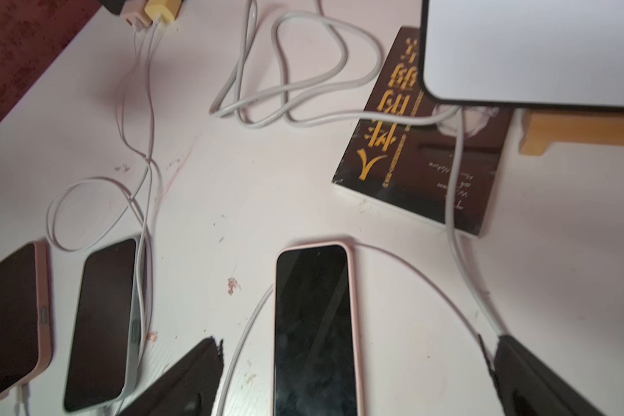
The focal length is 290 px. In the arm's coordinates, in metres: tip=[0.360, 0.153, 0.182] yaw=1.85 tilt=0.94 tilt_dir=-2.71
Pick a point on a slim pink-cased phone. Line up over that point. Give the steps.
Slim pink-cased phone: at (328, 243)
Where the gripper would land: (393, 348)
Error right in the image ≈ -0.057 m
Error up in the image ≈ 0.084 m
Image right, in the arm's axes = (cos(yaw), sin(yaw)) = (cos(1.85), sin(1.85)) = (-0.276, 0.961)
Image up, in the arm's axes = (-sin(yaw), cos(yaw)) = (-0.961, -0.276)
Move = error right * image right + error up * image up = -0.057 * (-0.276, 0.961) + 0.084 * (-0.961, -0.276) = (-0.065, -0.078) m
New position = tip + move = (0.360, 0.153) + (-0.065, -0.078) = (0.295, 0.075) m
Distance to move = sqrt((-0.065)^2 + (-0.078)^2) = 0.102 m
Lined up before the move (within 0.02 m)? 0.102 >= 0.02, so no
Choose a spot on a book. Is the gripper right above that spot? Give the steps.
Book: at (395, 161)
Where the gripper would land: (393, 348)
Error right in the image ≈ 0.013 m
Error up in the image ≈ 0.157 m
Image right, in the arm's axes = (cos(yaw), sin(yaw)) = (cos(1.85), sin(1.85)) = (-0.276, 0.961)
Image up, in the arm's axes = (-sin(yaw), cos(yaw)) = (-0.961, -0.276)
Move = error right * image right + error up * image up = 0.013 * (-0.276, 0.961) + 0.157 * (-0.961, -0.276) = (-0.154, -0.031) m
New position = tip + move = (0.360, 0.153) + (-0.154, -0.031) = (0.206, 0.122) m
Distance to move = sqrt((-0.154)^2 + (-0.031)^2) = 0.157 m
Lined up (within 0.02 m)? 0.157 >= 0.02, so no
